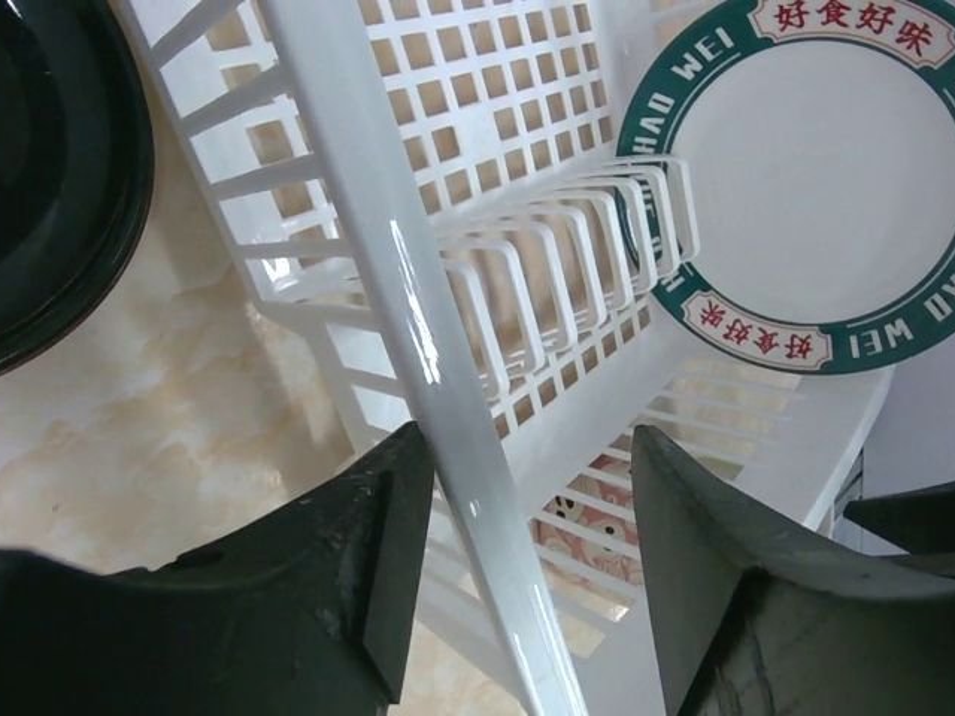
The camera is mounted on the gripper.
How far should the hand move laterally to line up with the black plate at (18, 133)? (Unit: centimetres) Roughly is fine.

14 cm left

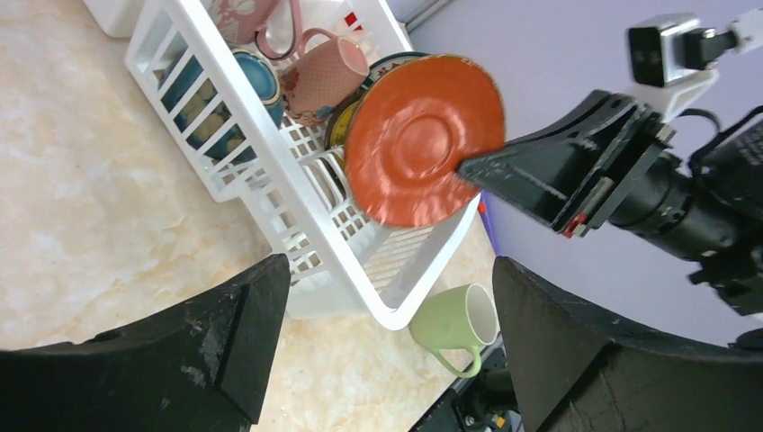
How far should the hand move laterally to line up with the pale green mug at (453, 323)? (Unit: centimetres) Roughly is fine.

8 cm right

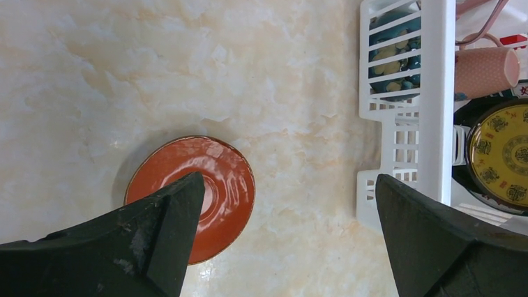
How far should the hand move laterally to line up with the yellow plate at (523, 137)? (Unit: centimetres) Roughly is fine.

33 cm right

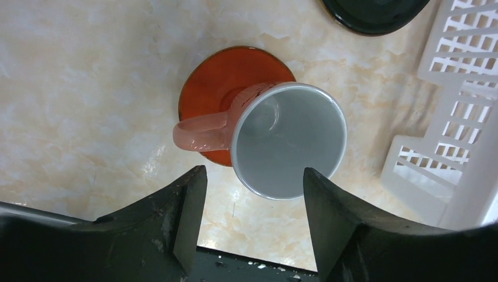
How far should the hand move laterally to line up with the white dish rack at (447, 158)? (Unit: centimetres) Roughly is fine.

19 cm right

